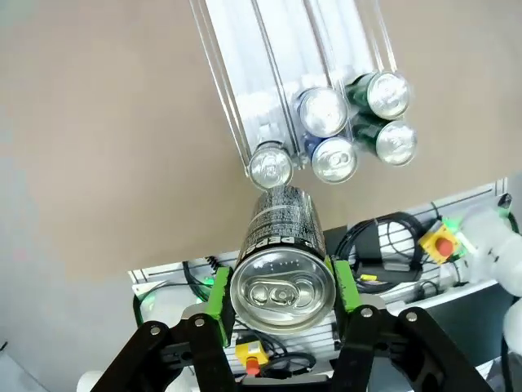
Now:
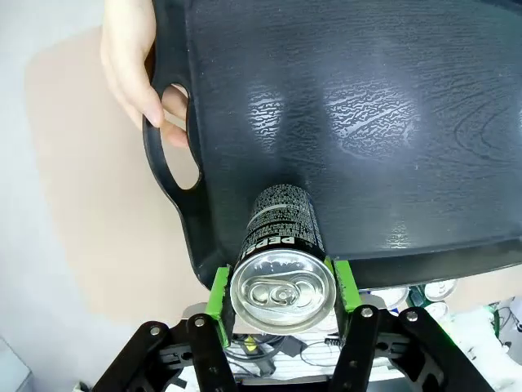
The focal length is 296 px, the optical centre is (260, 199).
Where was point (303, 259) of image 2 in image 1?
moved
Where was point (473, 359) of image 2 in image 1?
[496, 261]
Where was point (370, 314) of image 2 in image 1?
on the gripper
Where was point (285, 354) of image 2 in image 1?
hidden
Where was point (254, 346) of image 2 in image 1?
hidden
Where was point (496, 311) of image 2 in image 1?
[510, 214]
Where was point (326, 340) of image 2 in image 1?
hidden
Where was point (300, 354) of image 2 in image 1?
hidden
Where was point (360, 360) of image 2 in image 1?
on the gripper
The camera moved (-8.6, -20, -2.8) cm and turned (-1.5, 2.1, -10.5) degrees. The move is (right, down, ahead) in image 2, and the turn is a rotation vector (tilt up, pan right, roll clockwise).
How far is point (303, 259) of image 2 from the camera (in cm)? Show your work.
Same point in image 1: it moved, so can't triangulate
Depth by eye ~ 12.5 cm
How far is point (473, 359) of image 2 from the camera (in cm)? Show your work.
Same point in image 1: (496, 261)
Lens distortion: too large to triangulate
Depth by eye ~ 52.9 cm
